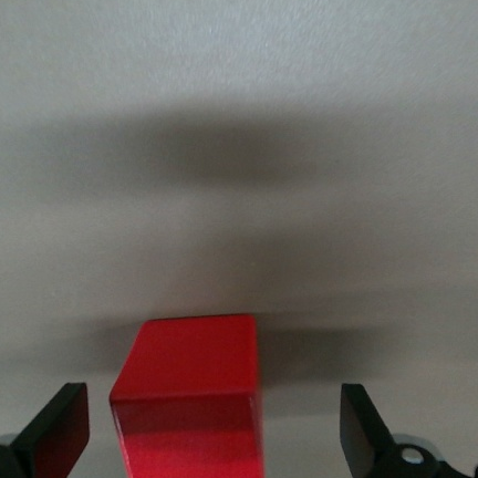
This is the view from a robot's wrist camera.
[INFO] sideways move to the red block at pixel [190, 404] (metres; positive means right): -0.006
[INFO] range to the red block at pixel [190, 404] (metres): 0.132
